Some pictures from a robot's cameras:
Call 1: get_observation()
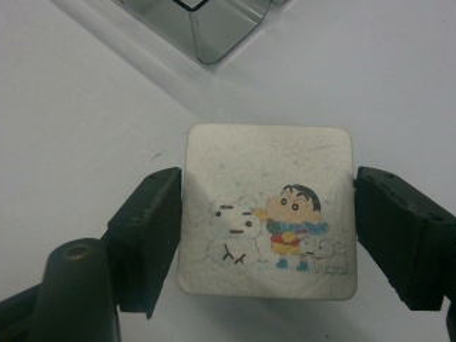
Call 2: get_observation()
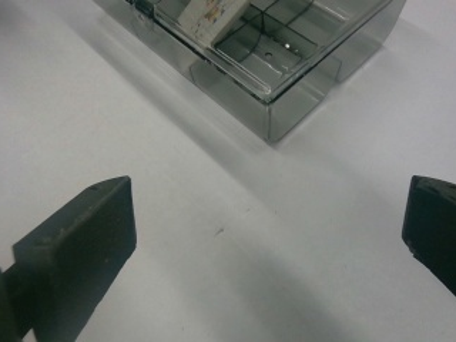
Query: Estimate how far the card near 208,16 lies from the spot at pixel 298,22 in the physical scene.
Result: Around 0.072 meters
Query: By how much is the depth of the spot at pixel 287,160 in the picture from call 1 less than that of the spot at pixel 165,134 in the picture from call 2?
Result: 0.094 meters
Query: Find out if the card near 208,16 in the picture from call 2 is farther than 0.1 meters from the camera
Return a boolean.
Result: True
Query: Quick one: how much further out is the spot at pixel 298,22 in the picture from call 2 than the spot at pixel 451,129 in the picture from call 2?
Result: Around 0.048 meters
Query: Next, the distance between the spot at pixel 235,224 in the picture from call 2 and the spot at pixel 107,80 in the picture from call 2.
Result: Around 0.136 meters
